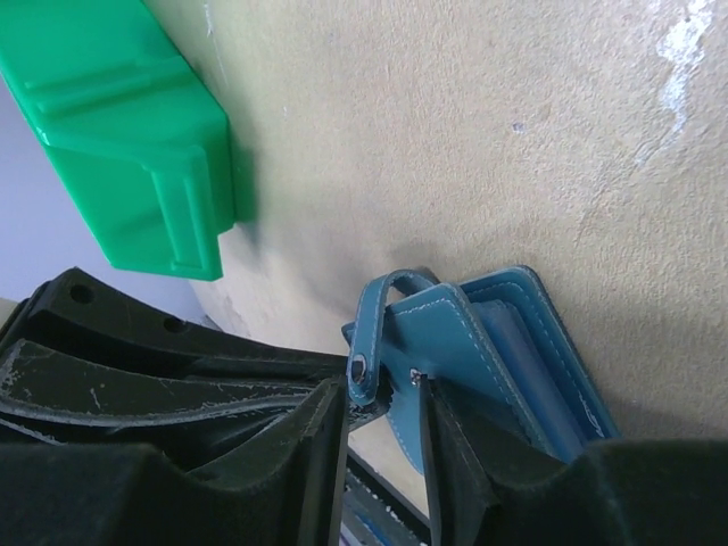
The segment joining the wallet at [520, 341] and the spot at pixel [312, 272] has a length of 15 centimeters.
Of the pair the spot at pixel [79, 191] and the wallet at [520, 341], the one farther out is the spot at pixel [79, 191].
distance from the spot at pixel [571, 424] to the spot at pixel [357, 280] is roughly 11 centimeters
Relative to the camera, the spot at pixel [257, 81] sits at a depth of 21 centimeters.
